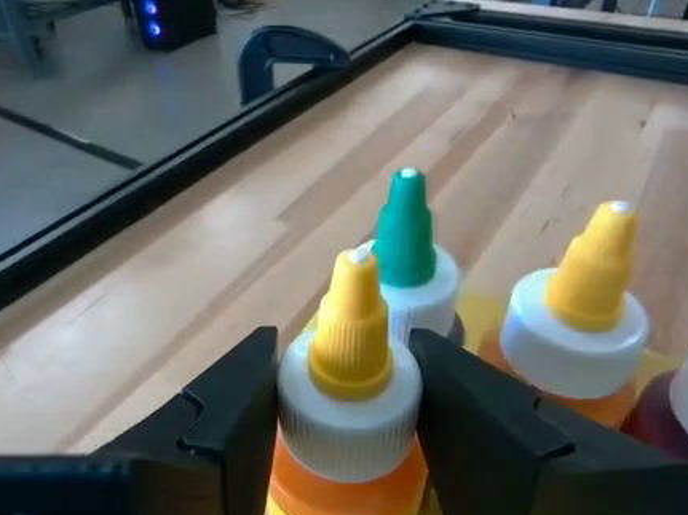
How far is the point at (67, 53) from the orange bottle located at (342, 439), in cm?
about 391.4 cm
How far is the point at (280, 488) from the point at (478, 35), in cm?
about 51.7 cm
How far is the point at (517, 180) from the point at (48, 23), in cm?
about 379.3 cm
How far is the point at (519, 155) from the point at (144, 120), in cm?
about 243.4 cm
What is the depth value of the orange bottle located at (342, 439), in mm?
about 86 mm
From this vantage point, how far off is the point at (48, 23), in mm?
about 3199 mm
